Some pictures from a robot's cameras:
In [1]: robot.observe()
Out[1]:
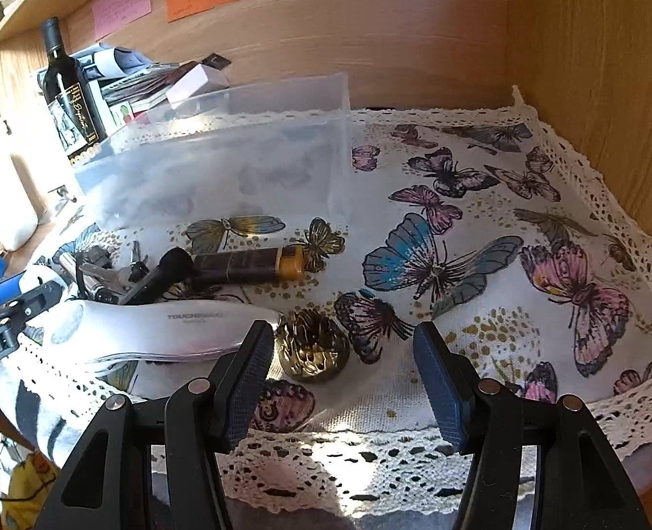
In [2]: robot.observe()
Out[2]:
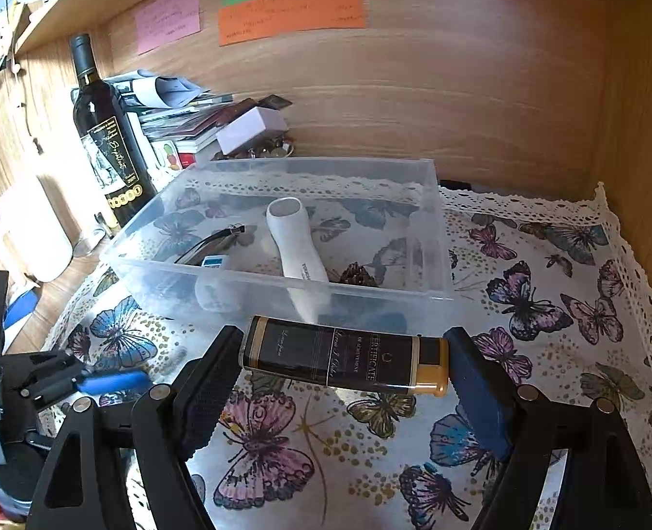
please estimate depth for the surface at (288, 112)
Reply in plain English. The range from the camera to the surface at (288, 112) is 37.4 cm.
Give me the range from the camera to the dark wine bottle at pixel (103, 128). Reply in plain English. The dark wine bottle at pixel (103, 128) has a depth from the camera of 25.3 cm.
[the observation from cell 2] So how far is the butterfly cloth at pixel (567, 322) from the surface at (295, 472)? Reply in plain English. The direct distance between the butterfly cloth at pixel (567, 322) and the surface at (295, 472) works out to 23.0 cm.
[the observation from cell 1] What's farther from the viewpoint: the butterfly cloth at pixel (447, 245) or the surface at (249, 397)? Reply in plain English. Of the butterfly cloth at pixel (447, 245) and the surface at (249, 397), the more distant from the viewpoint is the butterfly cloth at pixel (447, 245).
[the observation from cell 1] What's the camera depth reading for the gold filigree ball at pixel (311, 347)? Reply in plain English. From the look of it, the gold filigree ball at pixel (311, 347) is 12.7 cm from the camera.
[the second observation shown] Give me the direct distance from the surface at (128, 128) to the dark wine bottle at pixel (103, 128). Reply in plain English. The estimated distance from the dark wine bottle at pixel (103, 128) to the surface at (128, 128) is 4.1 cm.
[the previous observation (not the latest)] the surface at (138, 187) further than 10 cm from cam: Yes.
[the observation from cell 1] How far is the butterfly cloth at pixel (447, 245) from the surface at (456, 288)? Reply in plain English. The Euclidean distance from the butterfly cloth at pixel (447, 245) to the surface at (456, 288) measures 4.2 cm.
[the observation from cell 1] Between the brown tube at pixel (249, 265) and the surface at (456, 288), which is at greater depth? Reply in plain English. Of the brown tube at pixel (249, 265) and the surface at (456, 288), the one sitting further away is the brown tube at pixel (249, 265).
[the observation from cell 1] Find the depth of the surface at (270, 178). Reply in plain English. From the look of it, the surface at (270, 178) is 19.4 cm from the camera.
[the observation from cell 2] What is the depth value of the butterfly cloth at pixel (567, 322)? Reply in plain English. The z-distance from the camera to the butterfly cloth at pixel (567, 322) is 18.2 cm.
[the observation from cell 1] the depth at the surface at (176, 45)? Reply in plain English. Seen from the camera, the surface at (176, 45) lies at a depth of 34.1 cm.
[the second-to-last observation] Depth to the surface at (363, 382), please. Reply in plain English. The surface at (363, 382) has a depth from the camera of 12.2 cm.
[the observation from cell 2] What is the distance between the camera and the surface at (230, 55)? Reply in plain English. Along the camera's viewing axis, the surface at (230, 55) is 33.1 cm out.
